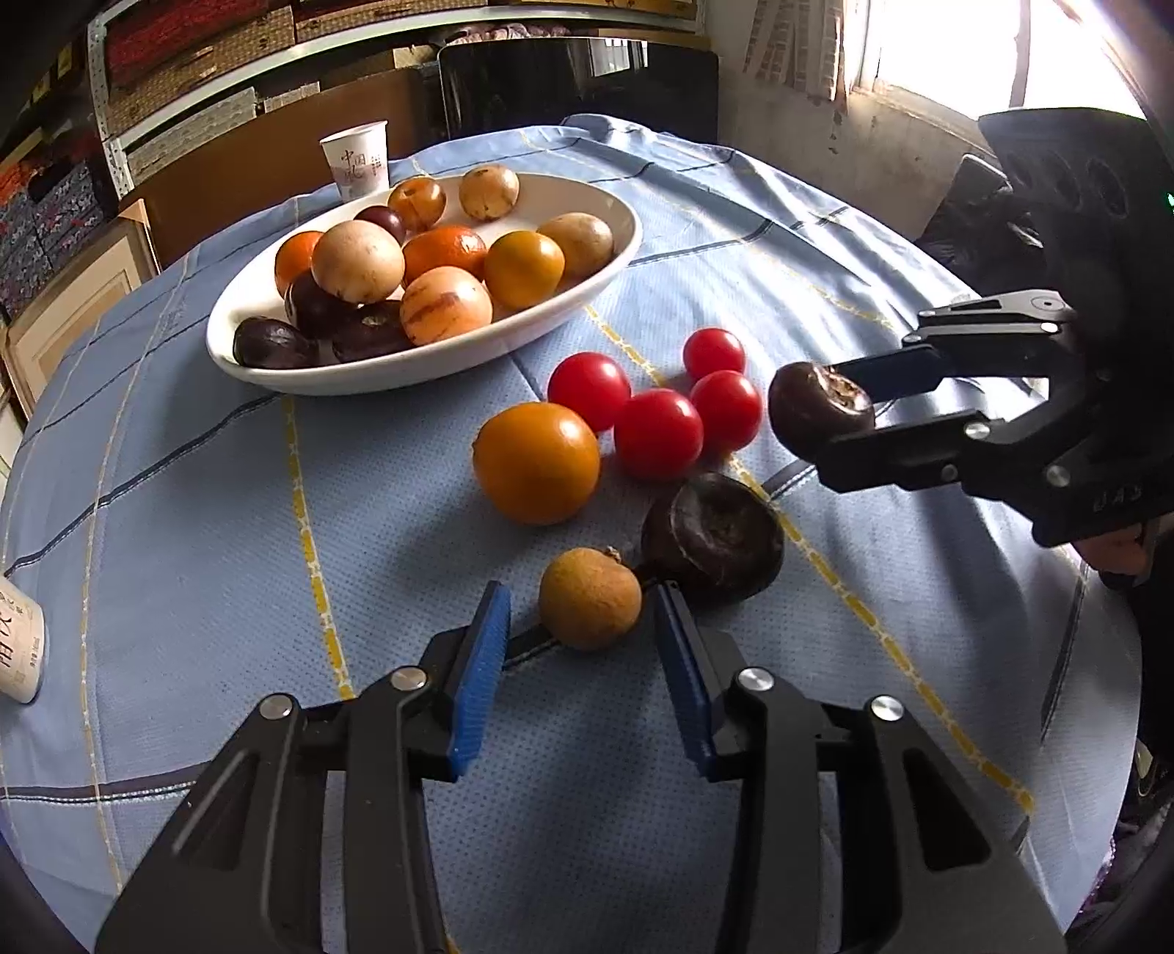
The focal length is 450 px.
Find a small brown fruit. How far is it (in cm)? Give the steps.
Pixel: (588, 597)
Endpoints: (551, 562), (623, 635)
Apparent size = sqrt((623 - 551)**2 + (635 - 562)**2) = 103 px
Actual size ~ 2.7 cm
Distance from the camera = focal length * actual size / apparent size = 450 * 2.7 / 103 = 11.8 cm
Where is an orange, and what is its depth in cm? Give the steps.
Pixel: (536, 455)
Endpoints: (500, 413), (577, 511)
Apparent size = sqrt((577 - 500)**2 + (511 - 413)**2) = 125 px
Actual size ~ 3.7 cm
Distance from the camera = focal length * actual size / apparent size = 450 * 3.7 / 125 = 13.3 cm
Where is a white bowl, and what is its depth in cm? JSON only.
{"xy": [548, 197], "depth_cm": 27.6}
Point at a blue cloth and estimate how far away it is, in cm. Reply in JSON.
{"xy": [870, 617], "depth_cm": 12.5}
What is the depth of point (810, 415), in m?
0.118
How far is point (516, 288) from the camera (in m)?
0.188
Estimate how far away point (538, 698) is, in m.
0.116
